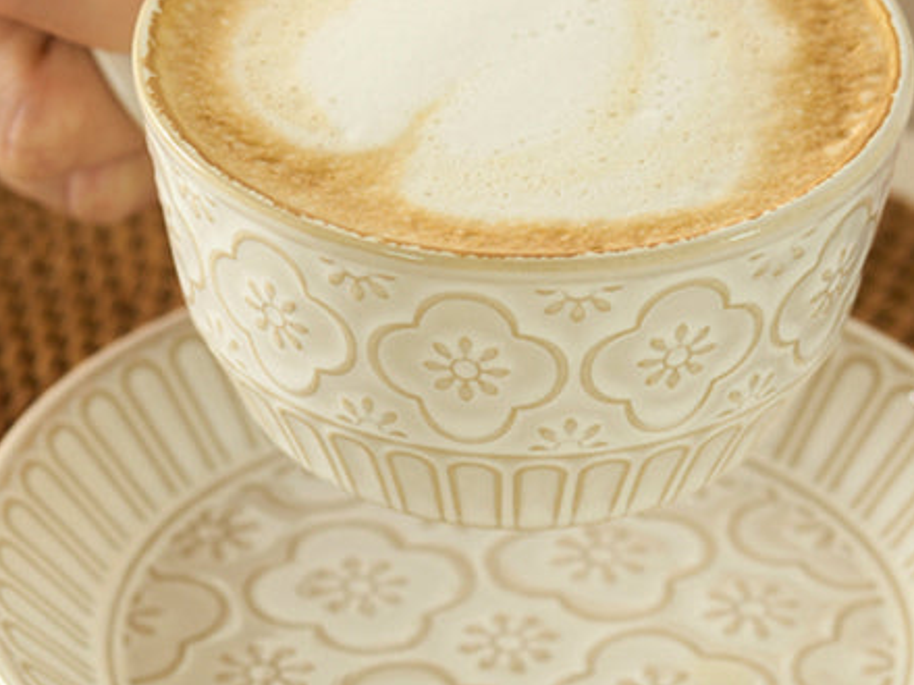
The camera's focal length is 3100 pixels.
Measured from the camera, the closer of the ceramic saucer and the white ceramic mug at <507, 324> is the white ceramic mug.
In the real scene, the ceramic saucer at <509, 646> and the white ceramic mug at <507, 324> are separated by 83 millimetres, point to point.
